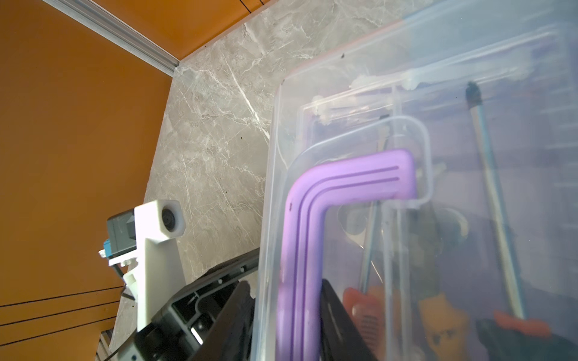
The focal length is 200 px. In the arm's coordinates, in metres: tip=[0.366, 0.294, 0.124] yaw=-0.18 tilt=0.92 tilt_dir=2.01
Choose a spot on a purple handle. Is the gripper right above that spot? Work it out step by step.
Purple handle: at (376, 177)
Going straight down, the gripper lands at: (361, 257)
Error right in the image: about 0.046 m
Error up in the image: about 0.045 m
Image right, in the arm's axes = (cos(yaw), sin(yaw)) = (cos(-0.18), sin(-0.18)) = (0.984, -0.179)
Image up, in the arm's axes = (-sin(yaw), cos(yaw)) = (0.179, 0.984)
Move = error right * image right + error up * image up = 0.046 * (0.984, -0.179) + 0.045 * (0.179, 0.984) = (0.053, 0.036) m
New position = tip + move = (0.366, 0.294) + (0.053, 0.036) = (0.419, 0.330) m
Length of the move = sqrt(0.053^2 + 0.036^2) = 0.064 m
Lined up (within 0.02 m)? 0.064 >= 0.02, so no
